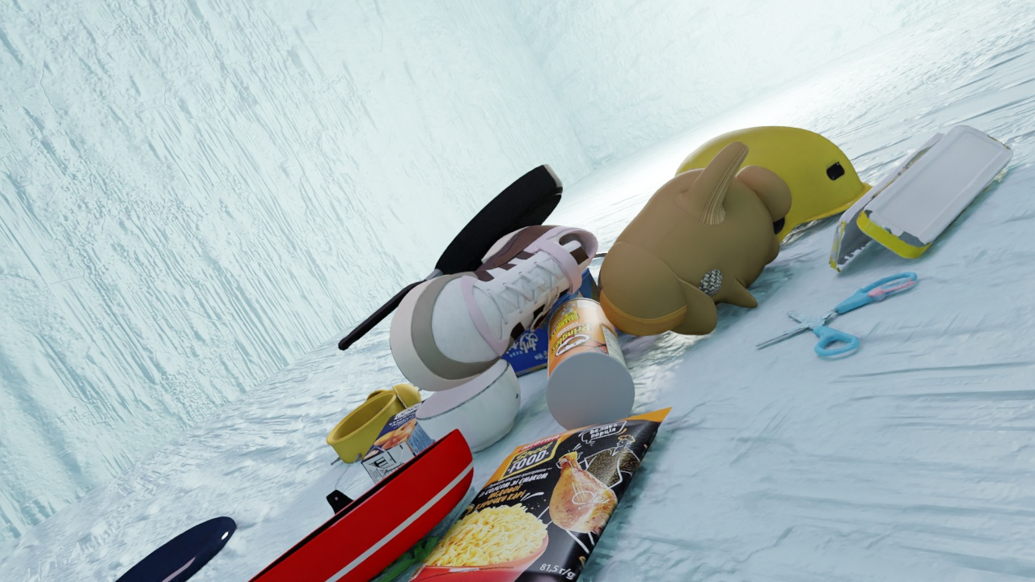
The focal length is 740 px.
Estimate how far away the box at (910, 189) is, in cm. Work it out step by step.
Edges: (838, 270), (990, 137)
True size across the view ≈ 18.9 cm
Size in pixels = √((990 − 838)² + (270 − 137)²) = 202 px
Depth = focal length × true size ÷ size in pixels = 740 × 18.9 ÷ 202 = 69.2 cm
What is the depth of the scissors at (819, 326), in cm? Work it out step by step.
Edges: (758, 344), (910, 288)
True size across the view ≈ 12.8 cm
Size in pixels = √((910 − 758)² + (344 − 288)²) = 162 px
Depth = focal length × true size ÷ size in pixels = 740 × 12.8 ÷ 162 = 58.5 cm
